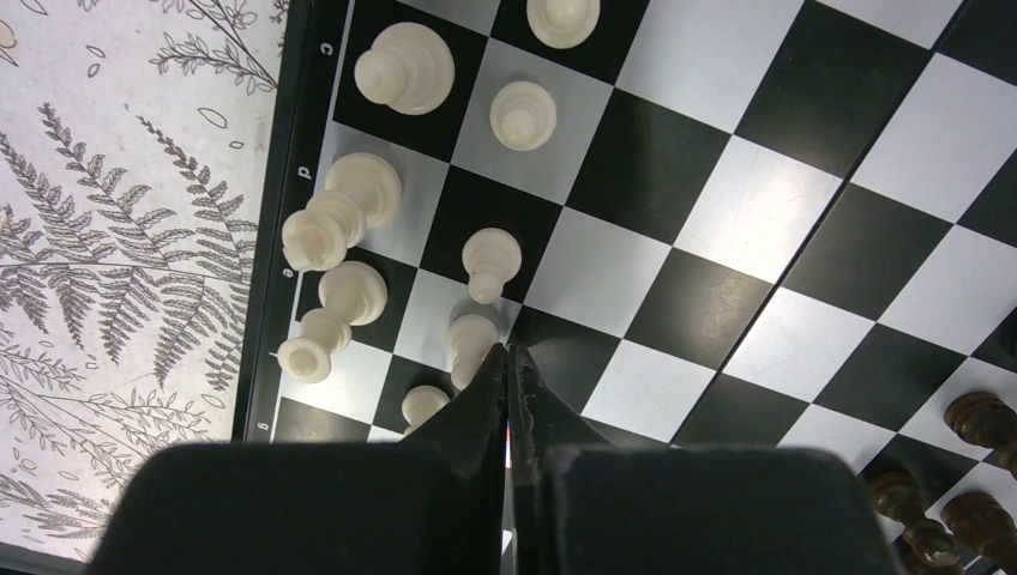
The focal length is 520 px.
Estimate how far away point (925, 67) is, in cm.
11.7
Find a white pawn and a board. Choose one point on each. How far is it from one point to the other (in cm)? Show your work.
White pawn: pixel (404, 71), depth ≈ 11.3 cm
Board: pixel (757, 209), depth ≈ 13.4 cm
Offset in the image plane ≈ 9.1 cm
Depth offset = 13.4 − 11.3 = 2.1 cm
Total distance = √(offset in the image plane² + depth offset²) = √(9.1² + 2.1²) = 9.3 cm
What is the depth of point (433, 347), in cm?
15.9
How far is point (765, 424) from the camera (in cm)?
16.5
